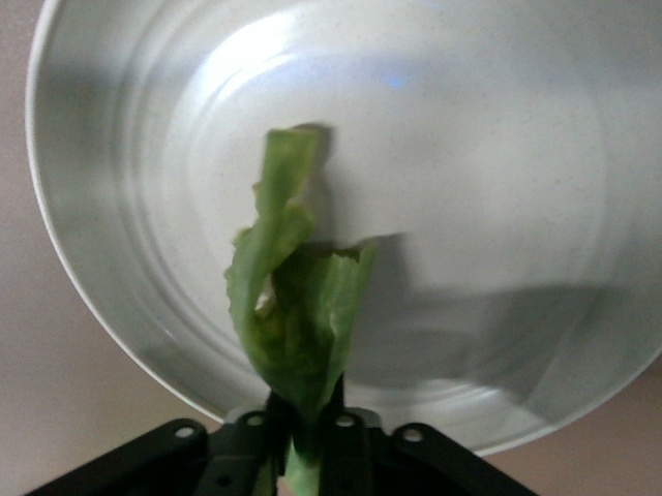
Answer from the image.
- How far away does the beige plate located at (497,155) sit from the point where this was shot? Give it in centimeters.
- 11.4 centimeters
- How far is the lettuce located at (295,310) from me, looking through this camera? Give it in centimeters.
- 13.3 centimeters
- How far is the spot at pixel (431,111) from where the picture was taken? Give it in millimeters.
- 111 millimeters
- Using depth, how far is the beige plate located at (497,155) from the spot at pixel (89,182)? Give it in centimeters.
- 13.0 centimeters
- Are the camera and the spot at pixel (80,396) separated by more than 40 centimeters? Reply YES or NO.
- NO
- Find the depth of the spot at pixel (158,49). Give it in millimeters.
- 114 millimeters
